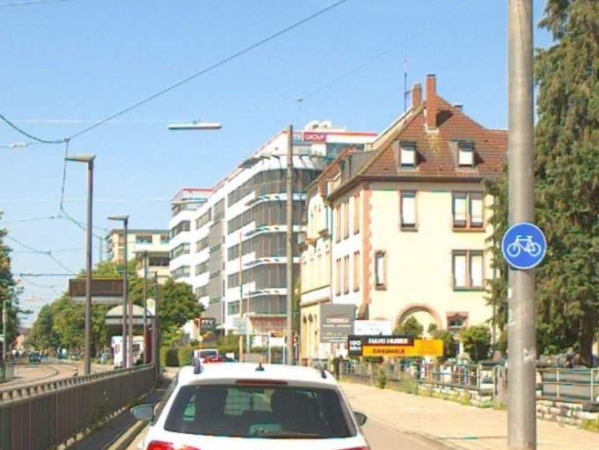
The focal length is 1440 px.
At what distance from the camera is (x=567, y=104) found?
152 feet

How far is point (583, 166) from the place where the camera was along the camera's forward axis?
148 feet

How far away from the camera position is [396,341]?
236 feet

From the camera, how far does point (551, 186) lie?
4585 centimetres

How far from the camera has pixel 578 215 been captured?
47672 mm

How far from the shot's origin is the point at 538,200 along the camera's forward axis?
47.2 meters
